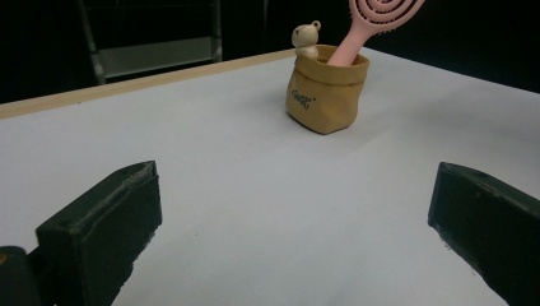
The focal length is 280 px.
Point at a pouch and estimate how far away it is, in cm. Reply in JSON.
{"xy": [325, 87], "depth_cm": 27.7}
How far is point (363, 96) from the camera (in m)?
0.411
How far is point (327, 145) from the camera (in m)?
0.294
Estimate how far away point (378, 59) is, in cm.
58.0
